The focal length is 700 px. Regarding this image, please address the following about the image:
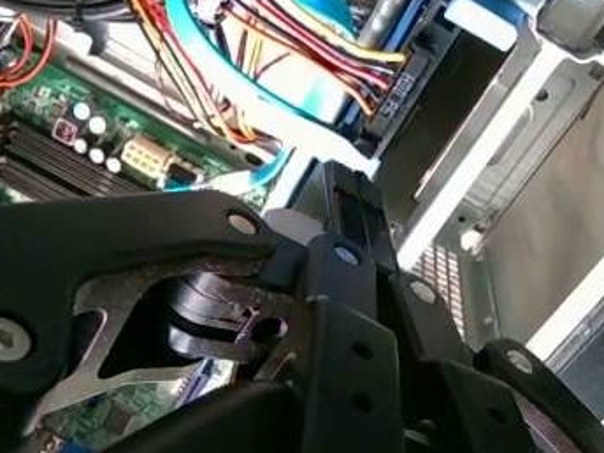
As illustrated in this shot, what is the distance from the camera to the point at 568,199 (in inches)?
10.71

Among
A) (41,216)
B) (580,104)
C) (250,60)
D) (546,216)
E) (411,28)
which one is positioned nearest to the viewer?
(41,216)

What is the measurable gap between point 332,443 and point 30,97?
1.010ft

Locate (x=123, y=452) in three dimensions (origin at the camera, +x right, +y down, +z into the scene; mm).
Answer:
(-18, 23, 71)

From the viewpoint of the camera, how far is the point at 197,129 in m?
0.34

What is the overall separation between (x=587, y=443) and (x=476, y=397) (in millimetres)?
25

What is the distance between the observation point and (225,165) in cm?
33.9

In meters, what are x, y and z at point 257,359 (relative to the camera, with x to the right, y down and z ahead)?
(-0.007, 0.022, 0.113)

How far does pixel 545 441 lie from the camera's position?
110 mm

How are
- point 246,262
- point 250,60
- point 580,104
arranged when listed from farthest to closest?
1. point 580,104
2. point 250,60
3. point 246,262

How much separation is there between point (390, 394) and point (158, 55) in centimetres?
19.0

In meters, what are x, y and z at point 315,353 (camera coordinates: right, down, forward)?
(0.002, 0.016, 0.088)

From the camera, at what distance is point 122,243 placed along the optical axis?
95mm

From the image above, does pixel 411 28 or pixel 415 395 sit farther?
pixel 411 28

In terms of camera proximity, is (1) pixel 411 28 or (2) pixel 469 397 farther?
(1) pixel 411 28

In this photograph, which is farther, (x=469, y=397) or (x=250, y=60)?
(x=250, y=60)

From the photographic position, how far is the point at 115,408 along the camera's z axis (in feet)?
1.35

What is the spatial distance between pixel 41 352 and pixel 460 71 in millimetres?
127

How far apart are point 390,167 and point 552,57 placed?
0.153 feet

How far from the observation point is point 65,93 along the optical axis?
0.33m

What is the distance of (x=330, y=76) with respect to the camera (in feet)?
0.56

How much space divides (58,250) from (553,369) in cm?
13.5

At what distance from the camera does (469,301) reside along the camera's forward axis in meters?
0.29
